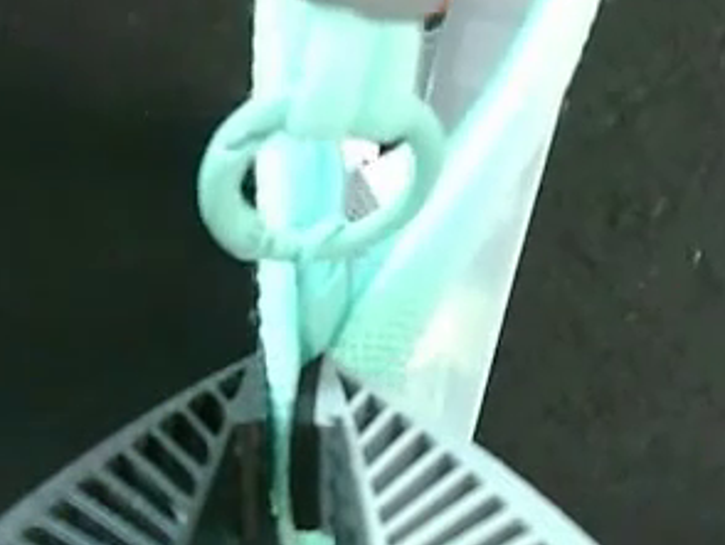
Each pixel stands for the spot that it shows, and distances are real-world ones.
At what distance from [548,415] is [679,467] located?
0.037m

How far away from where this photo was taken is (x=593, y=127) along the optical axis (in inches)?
11.94

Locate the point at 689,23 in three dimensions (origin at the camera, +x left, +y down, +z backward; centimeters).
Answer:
(-9.1, -6.9, -30.9)

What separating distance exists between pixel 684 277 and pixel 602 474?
57mm

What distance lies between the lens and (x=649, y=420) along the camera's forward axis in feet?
0.983

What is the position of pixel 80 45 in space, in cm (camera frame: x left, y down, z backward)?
(7.4, -6.0, -29.1)

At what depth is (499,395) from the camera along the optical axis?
297 millimetres

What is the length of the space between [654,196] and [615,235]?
0.016m

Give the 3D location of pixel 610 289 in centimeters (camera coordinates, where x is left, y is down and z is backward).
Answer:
(-6.6, 0.5, -30.2)

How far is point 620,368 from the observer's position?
0.300m

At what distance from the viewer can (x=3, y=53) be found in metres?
0.291

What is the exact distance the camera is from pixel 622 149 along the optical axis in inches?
12.01

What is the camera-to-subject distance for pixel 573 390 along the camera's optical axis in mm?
298

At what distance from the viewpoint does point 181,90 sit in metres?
0.291

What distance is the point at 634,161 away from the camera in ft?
1.002
